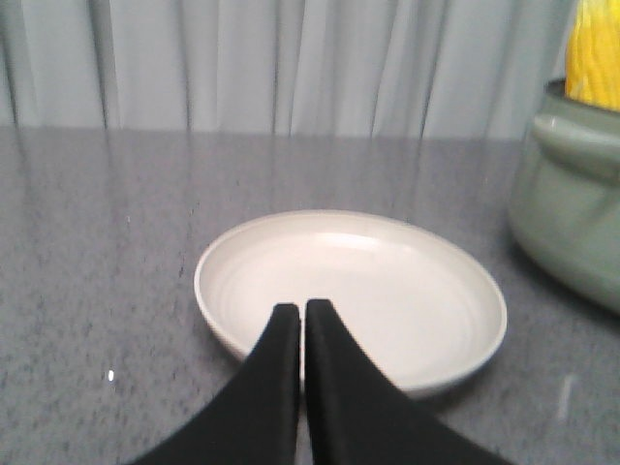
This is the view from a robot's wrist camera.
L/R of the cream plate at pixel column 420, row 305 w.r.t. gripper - right
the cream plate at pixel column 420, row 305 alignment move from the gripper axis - right by 3.4 inches / down by 4.2 inches
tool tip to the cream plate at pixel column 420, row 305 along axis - 6.9 inches
